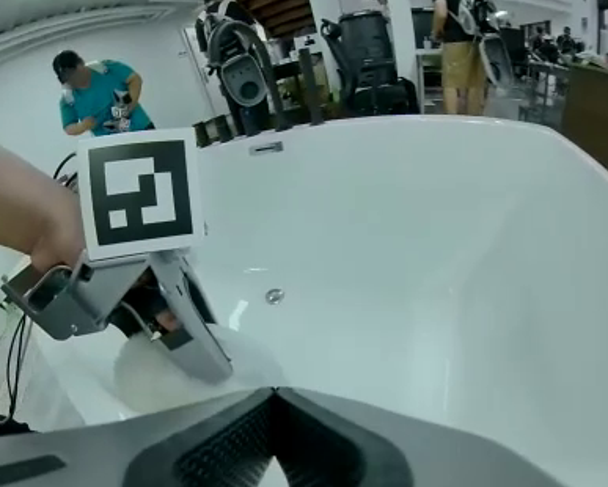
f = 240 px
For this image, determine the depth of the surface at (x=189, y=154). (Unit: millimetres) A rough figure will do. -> About 119 mm.
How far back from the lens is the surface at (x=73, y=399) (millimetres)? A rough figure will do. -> About 434 mm.
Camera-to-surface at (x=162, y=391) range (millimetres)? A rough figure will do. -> About 128 mm.
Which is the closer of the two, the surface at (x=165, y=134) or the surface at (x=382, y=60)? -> The surface at (x=165, y=134).
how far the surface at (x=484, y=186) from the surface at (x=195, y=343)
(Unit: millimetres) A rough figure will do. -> About 624 mm.
